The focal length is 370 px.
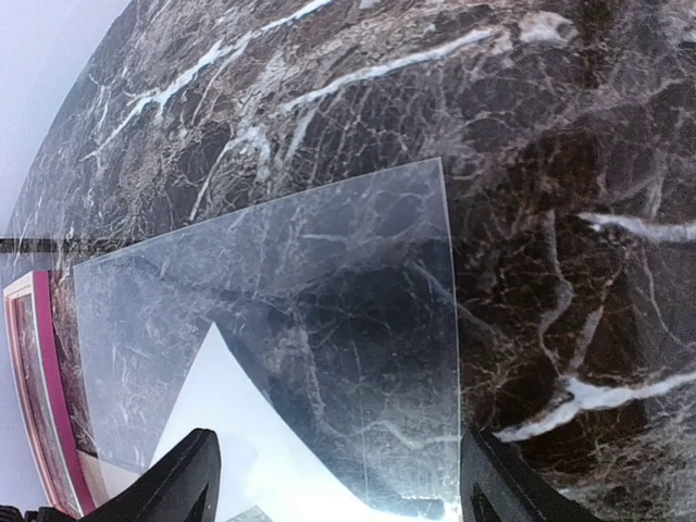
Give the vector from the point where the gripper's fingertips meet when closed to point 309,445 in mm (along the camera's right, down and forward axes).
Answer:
(-11, 16, 33)

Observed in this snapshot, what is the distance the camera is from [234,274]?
146mm

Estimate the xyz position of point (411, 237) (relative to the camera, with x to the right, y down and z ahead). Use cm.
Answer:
(2.1, -0.7, 10.6)

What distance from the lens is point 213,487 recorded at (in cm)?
8.9

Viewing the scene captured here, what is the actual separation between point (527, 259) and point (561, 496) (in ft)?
0.19

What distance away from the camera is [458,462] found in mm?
98

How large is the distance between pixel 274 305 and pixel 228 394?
0.164 ft

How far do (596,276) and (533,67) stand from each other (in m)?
0.06

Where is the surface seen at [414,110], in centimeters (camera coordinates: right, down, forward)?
(2.3, -4.6, 10.4)

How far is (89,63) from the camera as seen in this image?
0.27 meters

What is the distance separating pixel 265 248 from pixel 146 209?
97mm

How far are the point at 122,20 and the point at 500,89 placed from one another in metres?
0.31

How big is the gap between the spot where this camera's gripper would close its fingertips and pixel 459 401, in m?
0.04

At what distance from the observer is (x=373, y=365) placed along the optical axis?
113 millimetres

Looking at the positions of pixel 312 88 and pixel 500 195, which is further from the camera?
pixel 312 88

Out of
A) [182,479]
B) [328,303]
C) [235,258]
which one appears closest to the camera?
[182,479]

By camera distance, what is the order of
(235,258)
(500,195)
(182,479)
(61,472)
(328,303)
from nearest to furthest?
(182,479) < (500,195) < (328,303) < (235,258) < (61,472)

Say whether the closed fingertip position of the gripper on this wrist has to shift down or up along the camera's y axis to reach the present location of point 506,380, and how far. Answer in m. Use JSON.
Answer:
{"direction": "up", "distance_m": 0.020}

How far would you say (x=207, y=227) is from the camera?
156 mm

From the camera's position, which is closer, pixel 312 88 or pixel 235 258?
pixel 312 88

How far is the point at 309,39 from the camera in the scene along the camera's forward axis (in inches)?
4.93

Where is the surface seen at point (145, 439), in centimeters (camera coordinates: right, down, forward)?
(-12.5, 11.6, 20.2)

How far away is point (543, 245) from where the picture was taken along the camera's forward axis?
0.09 meters

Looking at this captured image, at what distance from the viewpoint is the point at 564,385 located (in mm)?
82

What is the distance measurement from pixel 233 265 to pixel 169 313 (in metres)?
0.06

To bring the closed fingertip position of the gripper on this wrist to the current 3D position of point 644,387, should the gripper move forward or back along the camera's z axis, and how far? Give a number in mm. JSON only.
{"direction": "back", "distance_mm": 24}
